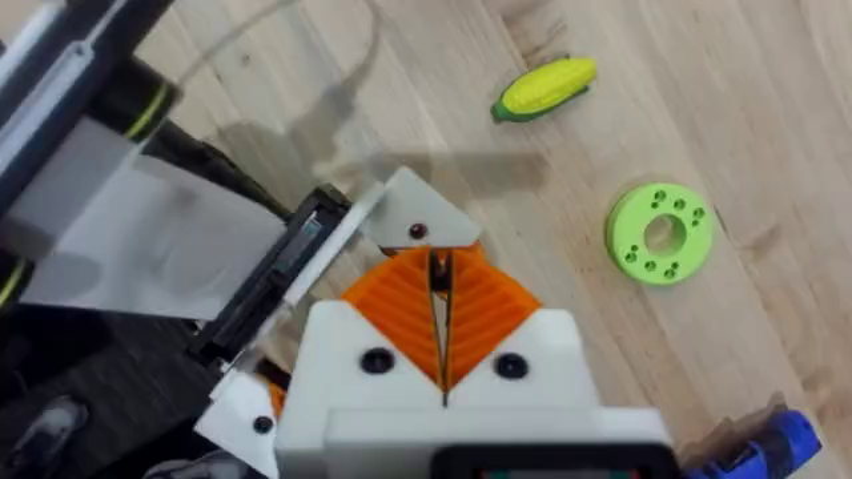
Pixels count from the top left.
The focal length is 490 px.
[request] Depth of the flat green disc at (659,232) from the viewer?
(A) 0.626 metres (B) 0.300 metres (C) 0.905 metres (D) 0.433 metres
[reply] (D)
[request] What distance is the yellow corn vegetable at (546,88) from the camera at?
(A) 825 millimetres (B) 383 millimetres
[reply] (B)
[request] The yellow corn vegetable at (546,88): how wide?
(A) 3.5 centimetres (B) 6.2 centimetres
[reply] (A)
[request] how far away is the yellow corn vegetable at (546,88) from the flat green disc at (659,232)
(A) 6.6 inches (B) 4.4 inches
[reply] (A)
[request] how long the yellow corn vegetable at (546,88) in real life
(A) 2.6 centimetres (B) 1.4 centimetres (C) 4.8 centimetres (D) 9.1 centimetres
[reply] (D)
